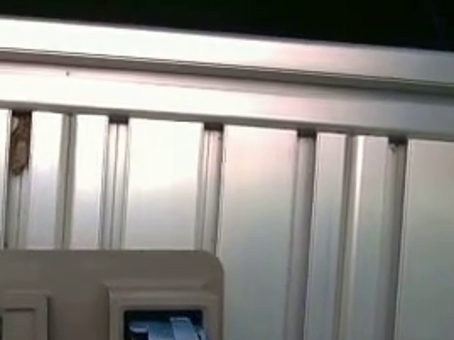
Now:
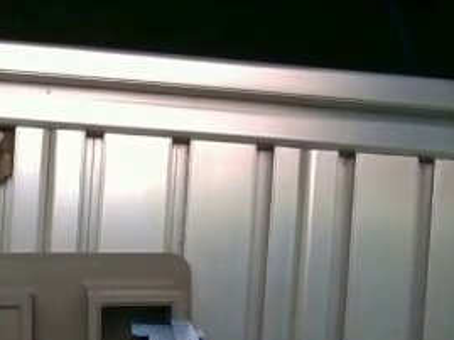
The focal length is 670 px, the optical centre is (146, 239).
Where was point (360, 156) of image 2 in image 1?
[412, 142]
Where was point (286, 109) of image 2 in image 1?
[324, 90]
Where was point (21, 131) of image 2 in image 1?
[38, 116]
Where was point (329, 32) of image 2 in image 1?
[360, 21]
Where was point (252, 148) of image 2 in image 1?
[292, 134]
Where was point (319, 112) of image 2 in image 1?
[366, 93]
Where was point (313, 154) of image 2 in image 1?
[359, 141]
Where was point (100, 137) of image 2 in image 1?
[124, 123]
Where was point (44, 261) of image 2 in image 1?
[61, 259]
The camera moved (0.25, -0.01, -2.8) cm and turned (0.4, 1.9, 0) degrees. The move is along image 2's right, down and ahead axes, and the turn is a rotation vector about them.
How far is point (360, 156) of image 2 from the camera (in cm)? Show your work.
Match in image 1: (412, 142)
Lens distortion: small
With the camera's turn undone = (412, 142) rotated by (-0.4, -1.9, 0) degrees = (386, 148)
Disparity in x = 386 - 360 = 26 px
Pixels from centre = 386 - 146 = 240 px
Depth = (focal length · move right - pixels from centre · move ahead) / disparity = (670 · 0.25 - 240 · (-2.8)) / 26 = (167.5 - (-672)) / 26 = 839.5 / 26 = 32.3 cm
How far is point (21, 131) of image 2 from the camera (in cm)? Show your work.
Match in image 1: (38, 116)
Lens distortion: small
With the camera's turn undone = (38, 116) rotated by (-0.4, -1.9, 0) degrees = (15, 120)
Disparity in y = 120 - 131 = -11 px
Pixels from centre = 120 - 239 = -119 px
Depth = (focal length · move down - pixels from centre · move ahead) / disparity = (670 · (-0.01) - (-119) · (-2.8)) / (-11) = (-6.7 - 333.2) / (-11) = -339.9 / (-11) = 30.9 cm
